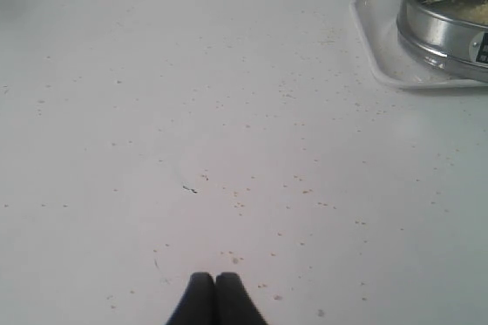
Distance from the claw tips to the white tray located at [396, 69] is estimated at 37.1 centimeters.
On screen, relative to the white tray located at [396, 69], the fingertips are lower.
